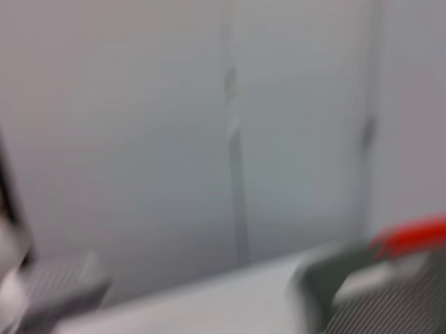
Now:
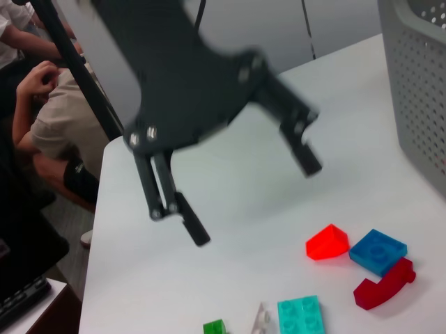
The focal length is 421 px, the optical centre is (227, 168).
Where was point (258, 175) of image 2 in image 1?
out of view
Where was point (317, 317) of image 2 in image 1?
out of view
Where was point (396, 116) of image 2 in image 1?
out of view
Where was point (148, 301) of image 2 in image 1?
out of view
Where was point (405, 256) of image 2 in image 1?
out of view
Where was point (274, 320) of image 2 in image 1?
out of view
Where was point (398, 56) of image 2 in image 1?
out of view
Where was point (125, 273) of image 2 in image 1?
out of view
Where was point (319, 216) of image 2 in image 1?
out of view
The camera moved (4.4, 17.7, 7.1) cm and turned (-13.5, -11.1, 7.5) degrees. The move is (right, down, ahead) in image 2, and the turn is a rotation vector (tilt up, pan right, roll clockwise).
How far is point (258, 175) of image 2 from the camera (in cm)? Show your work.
Same point in image 1: out of view, so can't triangulate
Depth: about 49.5 cm
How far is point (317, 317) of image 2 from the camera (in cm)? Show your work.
Same point in image 1: out of view, so can't triangulate
Depth: about 31.3 cm
